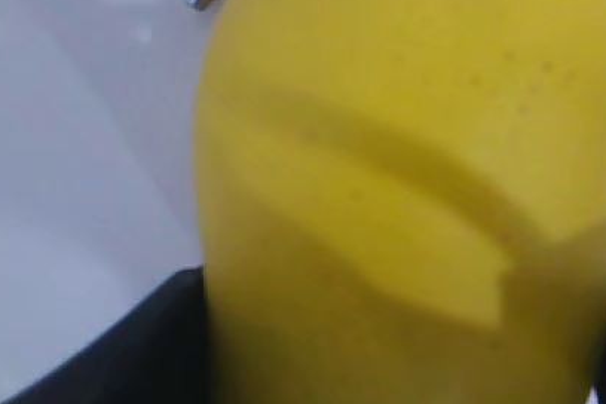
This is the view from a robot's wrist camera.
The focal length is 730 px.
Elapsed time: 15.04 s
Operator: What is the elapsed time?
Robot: The elapsed time is 15.04 s.
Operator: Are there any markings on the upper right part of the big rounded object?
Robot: Yes, there are a few small dark specks there.
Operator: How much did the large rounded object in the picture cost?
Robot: The photo doesn't show a price, so I can't tell what it cost.
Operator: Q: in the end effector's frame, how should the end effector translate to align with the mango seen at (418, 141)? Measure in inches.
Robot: Right by 0.0 inches, up by 1.7 inches
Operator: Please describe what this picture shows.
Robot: A blurry close-up of a smooth, rounded yellow object with shadows across it, in front of a pale background with a dark shape at the lower left.
